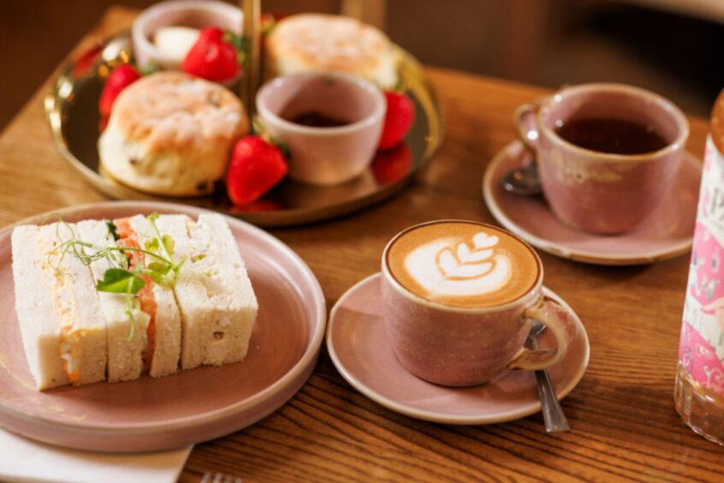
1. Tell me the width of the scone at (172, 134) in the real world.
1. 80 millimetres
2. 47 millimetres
1. 80 millimetres
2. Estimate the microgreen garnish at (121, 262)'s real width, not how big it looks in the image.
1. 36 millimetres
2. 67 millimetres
2. 67 millimetres
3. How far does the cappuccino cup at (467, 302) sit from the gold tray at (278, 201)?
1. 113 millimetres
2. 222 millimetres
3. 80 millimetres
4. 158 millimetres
2. 222 millimetres
